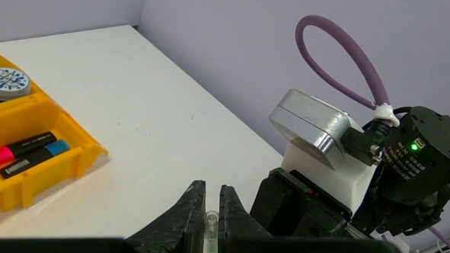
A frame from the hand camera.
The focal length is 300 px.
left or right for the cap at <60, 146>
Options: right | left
left
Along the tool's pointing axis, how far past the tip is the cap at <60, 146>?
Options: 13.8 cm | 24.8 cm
24.8 cm
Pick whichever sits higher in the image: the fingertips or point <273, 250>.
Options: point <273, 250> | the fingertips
the fingertips
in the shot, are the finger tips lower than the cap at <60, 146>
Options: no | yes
yes
